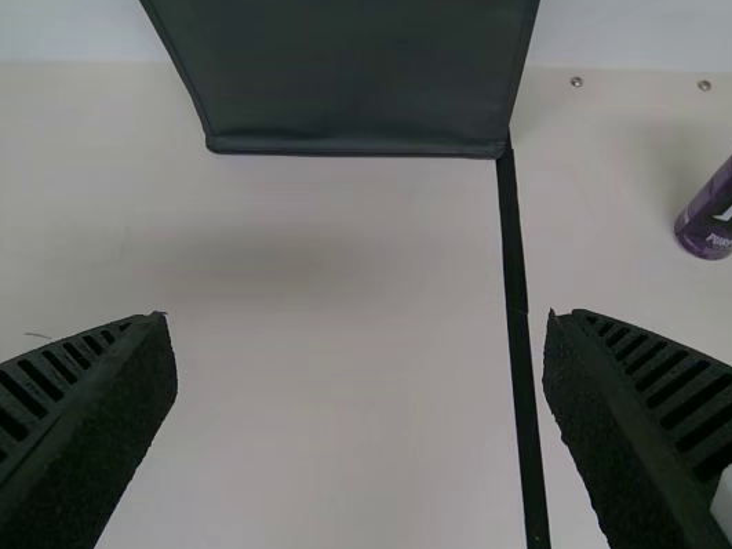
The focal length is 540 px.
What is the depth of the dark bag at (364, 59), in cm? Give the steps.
Real size ≈ 28.8 cm
Edges: (173, 59), (524, 59)
Size in pixels = 524 − 173 = 351 px
Distance from the camera = focal length × real size ÷ size in pixels = 540 × 28.8 ÷ 351 = 44.3 cm
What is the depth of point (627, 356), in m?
0.095
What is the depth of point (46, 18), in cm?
54.0
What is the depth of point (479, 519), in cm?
39.8
